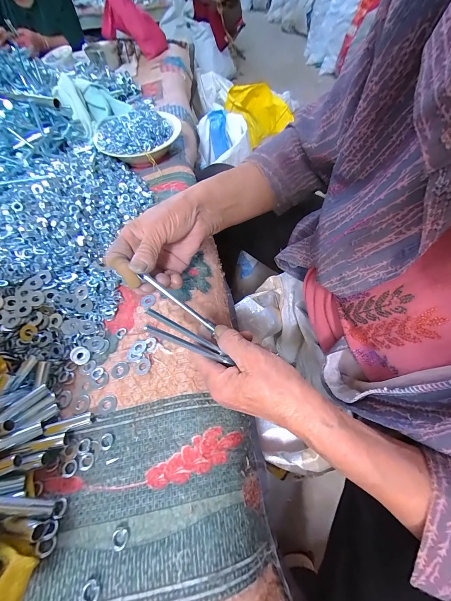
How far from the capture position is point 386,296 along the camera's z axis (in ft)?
0.767

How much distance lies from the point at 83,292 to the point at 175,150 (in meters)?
0.378

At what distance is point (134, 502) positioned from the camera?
208 millimetres

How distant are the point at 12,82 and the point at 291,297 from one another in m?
0.768

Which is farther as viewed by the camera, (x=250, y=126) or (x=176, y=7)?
(x=176, y=7)

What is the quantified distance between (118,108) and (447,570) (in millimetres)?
792

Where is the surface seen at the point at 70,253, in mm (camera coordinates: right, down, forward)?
(-214, -66, 353)

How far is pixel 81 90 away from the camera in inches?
21.15

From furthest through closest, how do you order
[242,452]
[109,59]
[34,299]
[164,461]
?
[109,59] → [34,299] → [242,452] → [164,461]

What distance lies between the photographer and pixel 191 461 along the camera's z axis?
221mm

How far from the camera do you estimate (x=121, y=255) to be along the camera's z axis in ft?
0.887

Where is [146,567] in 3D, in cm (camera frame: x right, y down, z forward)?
(-5.8, 19.3, 18.5)

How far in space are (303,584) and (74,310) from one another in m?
0.361

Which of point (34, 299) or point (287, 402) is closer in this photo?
point (287, 402)

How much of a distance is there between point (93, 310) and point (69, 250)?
10.3cm

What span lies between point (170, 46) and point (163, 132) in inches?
32.90

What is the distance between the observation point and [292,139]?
322mm

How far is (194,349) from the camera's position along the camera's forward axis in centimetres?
22.9

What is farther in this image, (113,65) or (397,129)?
(113,65)

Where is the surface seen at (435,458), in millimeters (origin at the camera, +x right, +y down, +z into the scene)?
(165, 124, 201)

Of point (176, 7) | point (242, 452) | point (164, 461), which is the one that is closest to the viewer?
point (164, 461)

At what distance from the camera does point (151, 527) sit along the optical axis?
0.649 ft

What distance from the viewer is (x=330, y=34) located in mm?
1924
